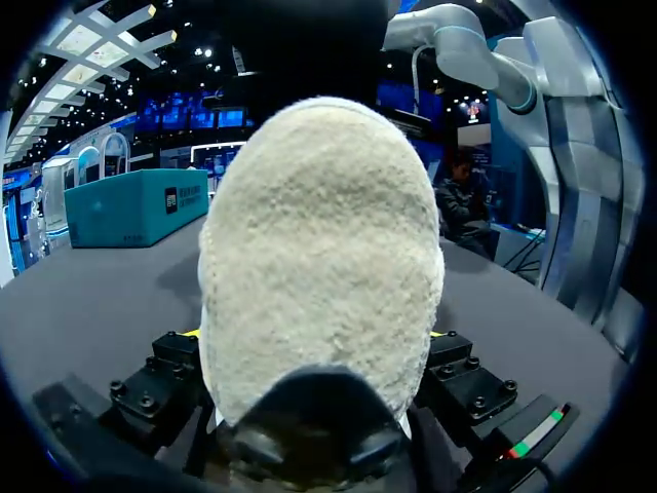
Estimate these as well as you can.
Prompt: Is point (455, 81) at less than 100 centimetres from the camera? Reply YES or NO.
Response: NO

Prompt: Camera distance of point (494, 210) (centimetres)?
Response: 162.0 centimetres

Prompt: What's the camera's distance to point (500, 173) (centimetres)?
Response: 145.5 centimetres

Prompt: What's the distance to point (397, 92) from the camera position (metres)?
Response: 2.303 metres

